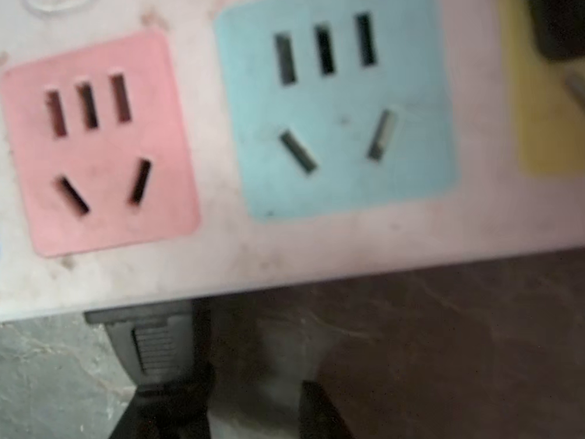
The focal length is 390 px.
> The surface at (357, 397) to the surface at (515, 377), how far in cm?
About 3.6 cm, straight-line.
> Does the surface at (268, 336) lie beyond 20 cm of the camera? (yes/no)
No
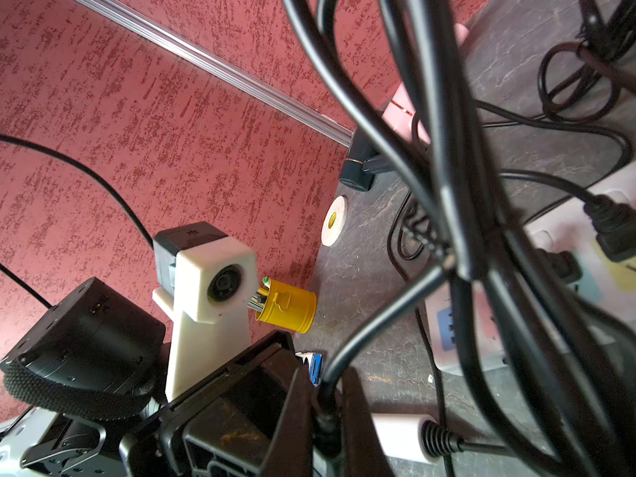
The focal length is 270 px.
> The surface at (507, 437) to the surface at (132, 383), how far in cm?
About 20.8 cm, straight-line.
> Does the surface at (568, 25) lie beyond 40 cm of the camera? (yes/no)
No
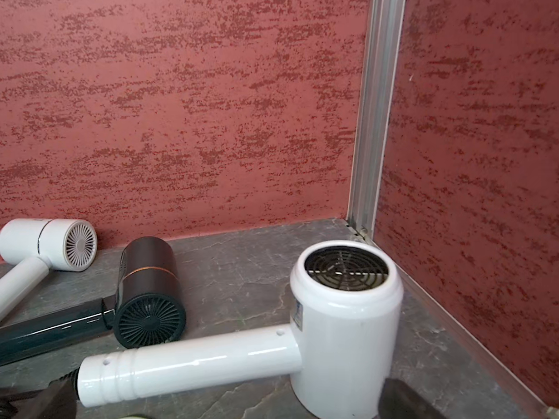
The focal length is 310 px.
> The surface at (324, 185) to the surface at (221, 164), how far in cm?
About 17.9 cm, straight-line.
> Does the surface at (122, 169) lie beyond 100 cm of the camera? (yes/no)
No
